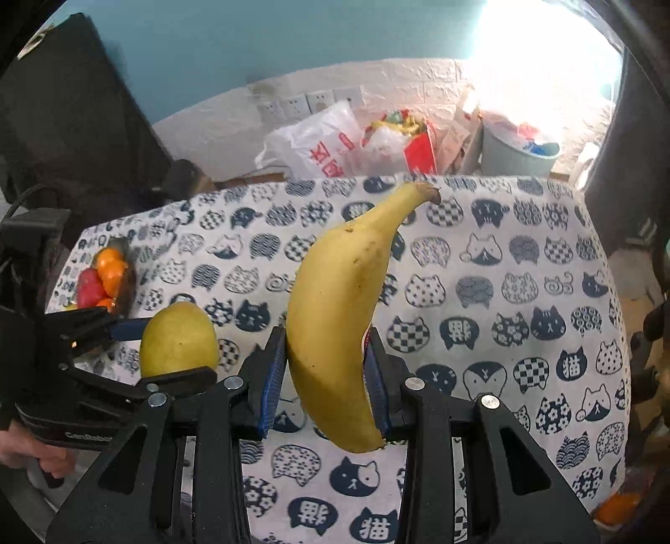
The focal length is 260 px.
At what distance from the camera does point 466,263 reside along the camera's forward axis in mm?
240

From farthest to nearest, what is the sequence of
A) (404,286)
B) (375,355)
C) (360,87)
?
(360,87) → (404,286) → (375,355)

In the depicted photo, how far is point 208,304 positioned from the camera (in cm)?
28.0

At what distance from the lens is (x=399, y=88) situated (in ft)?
1.948

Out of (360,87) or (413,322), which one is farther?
(360,87)

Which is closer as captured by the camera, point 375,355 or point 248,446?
point 375,355

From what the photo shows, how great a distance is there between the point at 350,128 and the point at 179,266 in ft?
2.027

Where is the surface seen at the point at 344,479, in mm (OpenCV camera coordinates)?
(16, 166, 156)

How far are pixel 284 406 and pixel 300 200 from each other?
23.9 cm

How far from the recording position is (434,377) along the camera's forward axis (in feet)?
0.636

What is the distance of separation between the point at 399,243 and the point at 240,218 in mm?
208

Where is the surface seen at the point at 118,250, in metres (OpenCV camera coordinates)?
(-0.369, -0.037, 0.354)

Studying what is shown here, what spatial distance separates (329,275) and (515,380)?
20.6cm

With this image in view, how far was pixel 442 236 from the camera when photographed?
0.846 feet

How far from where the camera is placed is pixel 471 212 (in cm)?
24.5

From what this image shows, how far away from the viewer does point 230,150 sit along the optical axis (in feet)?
2.915

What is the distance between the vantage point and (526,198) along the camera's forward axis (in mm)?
229

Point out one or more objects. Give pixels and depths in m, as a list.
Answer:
- grey bin (515, 155): 0.446 m
- white plastic bag (318, 147): 0.661 m
- red bag (419, 147): 0.551 m
- yellow banana (339, 318): 0.097 m
